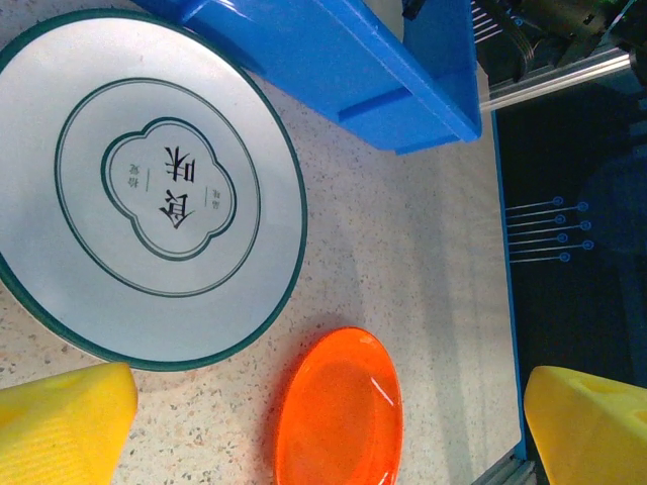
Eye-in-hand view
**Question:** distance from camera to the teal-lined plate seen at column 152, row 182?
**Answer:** 20.2 centimeters

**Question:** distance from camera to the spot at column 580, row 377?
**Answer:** 8.2 centimeters

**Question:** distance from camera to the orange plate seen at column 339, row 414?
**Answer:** 29.6 centimeters

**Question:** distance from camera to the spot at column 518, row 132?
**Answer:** 81.9 centimeters

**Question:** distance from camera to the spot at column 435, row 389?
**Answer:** 43.9 centimeters

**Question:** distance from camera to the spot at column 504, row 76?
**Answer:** 81.2 centimeters

